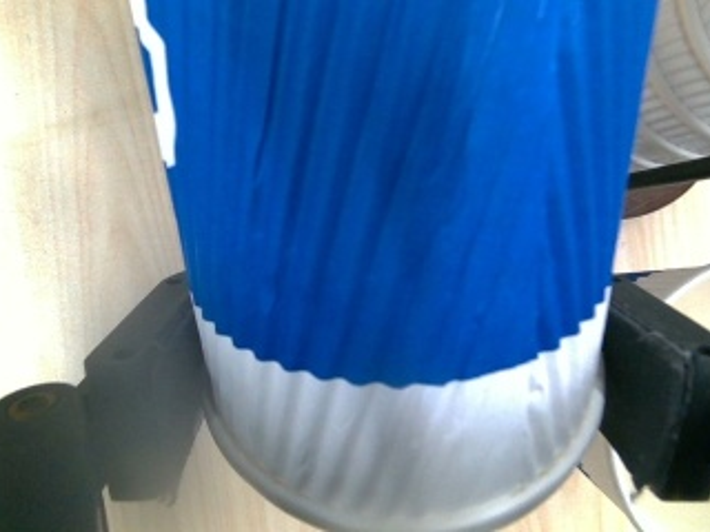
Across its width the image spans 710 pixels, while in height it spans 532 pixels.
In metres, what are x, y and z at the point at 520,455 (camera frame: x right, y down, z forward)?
(0.021, 0.025, 0.063)

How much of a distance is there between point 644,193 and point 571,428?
163mm

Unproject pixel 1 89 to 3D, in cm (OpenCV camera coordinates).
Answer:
(-13.2, -6.6, 17.5)

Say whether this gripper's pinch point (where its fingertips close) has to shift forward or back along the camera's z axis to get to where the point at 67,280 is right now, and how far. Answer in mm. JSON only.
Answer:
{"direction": "forward", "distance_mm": 68}

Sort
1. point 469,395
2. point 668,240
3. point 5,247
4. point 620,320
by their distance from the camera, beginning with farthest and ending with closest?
1. point 668,240
2. point 5,247
3. point 620,320
4. point 469,395

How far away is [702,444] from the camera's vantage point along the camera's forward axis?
69mm

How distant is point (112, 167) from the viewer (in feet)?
0.596

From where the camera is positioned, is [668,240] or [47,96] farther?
[668,240]

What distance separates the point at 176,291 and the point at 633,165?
15.5 cm

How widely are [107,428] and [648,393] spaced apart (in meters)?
0.077

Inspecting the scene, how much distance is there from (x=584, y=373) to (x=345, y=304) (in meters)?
0.037

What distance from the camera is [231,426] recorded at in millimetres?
67

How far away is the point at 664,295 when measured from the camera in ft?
0.332

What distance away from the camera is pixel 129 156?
0.599 feet

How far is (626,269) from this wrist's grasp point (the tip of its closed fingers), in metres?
0.157

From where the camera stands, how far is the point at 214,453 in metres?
0.191

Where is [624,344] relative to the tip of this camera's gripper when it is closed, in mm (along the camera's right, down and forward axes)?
(36, 6, -36)

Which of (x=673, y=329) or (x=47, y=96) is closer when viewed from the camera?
(x=673, y=329)

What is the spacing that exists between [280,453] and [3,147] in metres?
0.180

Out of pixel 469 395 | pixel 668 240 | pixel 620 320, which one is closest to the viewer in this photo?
pixel 469 395

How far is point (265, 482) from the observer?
65mm

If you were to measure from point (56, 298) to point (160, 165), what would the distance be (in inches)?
2.54

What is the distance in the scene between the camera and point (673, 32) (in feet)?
0.407

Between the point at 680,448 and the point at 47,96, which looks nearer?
the point at 680,448

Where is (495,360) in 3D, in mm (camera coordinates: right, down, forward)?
(16, 11, 55)

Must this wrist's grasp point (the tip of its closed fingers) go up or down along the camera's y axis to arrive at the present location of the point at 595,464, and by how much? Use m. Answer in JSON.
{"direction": "down", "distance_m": 0.046}

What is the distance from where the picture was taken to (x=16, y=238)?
6.98 inches
